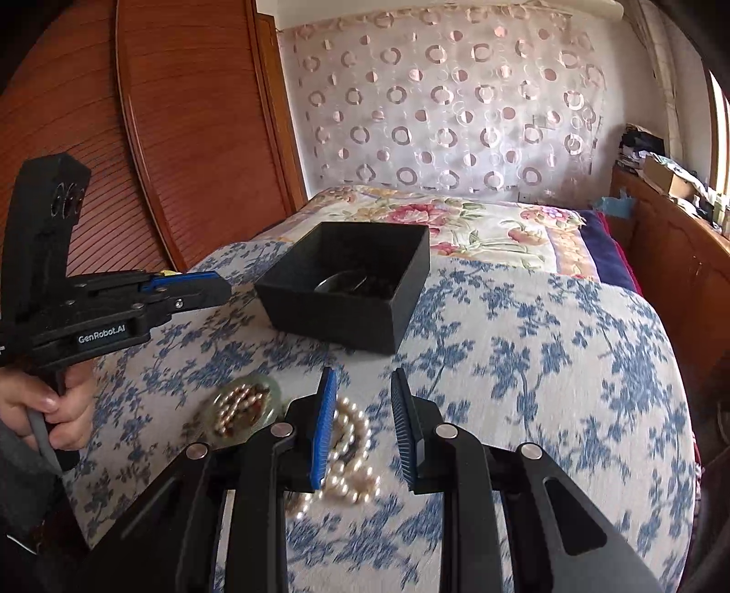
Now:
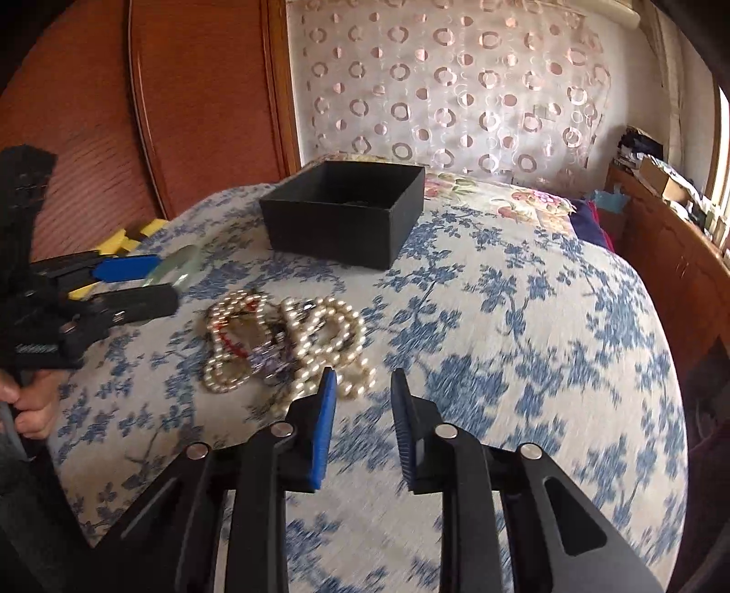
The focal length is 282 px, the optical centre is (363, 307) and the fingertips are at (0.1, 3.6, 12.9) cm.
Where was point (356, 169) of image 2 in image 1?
[354, 230]
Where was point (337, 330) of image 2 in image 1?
[342, 434]
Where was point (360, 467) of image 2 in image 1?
[367, 566]
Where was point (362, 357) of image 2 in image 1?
[367, 464]
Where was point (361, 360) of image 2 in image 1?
[367, 469]
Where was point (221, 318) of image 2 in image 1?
[226, 418]
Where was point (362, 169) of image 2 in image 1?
[360, 230]
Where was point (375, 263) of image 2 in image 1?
[380, 348]
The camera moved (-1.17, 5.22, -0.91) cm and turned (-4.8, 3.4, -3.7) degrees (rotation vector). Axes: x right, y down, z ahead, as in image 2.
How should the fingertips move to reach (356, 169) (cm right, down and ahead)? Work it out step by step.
Same point in image 1: (354, 230)
Lens distortion: too large to triangulate
Estimated depth ~ 30.3 cm
Right of the camera ~ -0.8 cm
Down from the camera ~ -16.3 cm
From the fingertips = (right, down, depth) - fingertips = (-0.8, -16.3, 30.3) - (0.1, 3.6, 12.9) = (-0.9, -19.9, 17.4) cm
Between the fingers? no
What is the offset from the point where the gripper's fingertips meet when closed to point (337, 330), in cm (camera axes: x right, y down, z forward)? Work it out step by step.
Same point in image 1: (342, 434)
Lens distortion: too large to triangulate
Estimated depth ~ 18.9 cm
Right of the camera = (x - centre x) * depth / focal length = (337 - 363) * 18.9 / 282 = -1.7 cm
Down from the camera = (y - centre y) * depth / focal length = (330 - 307) * 18.9 / 282 = 1.5 cm
From the fingertips = (right, down, depth) - fingertips = (-1.7, 1.5, 18.9) - (0.1, 3.6, 12.9) = (-1.8, -2.1, 6.0) cm
Between the fingers? no
